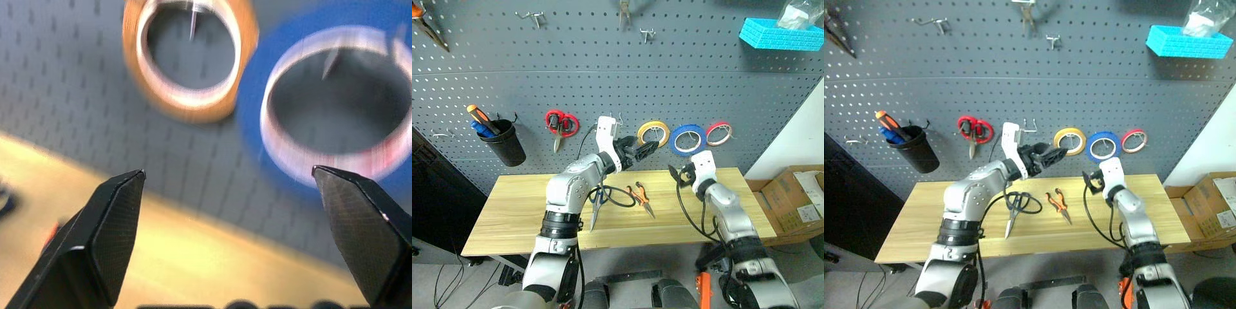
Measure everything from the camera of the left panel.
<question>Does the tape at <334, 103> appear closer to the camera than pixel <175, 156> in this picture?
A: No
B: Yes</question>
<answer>B</answer>
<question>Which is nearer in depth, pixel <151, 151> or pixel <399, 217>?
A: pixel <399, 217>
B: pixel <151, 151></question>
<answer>A</answer>
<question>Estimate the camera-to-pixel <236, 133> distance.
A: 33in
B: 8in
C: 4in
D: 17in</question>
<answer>B</answer>
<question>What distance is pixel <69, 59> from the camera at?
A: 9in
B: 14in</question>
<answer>A</answer>
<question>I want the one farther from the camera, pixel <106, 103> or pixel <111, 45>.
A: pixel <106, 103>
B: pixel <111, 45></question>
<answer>A</answer>
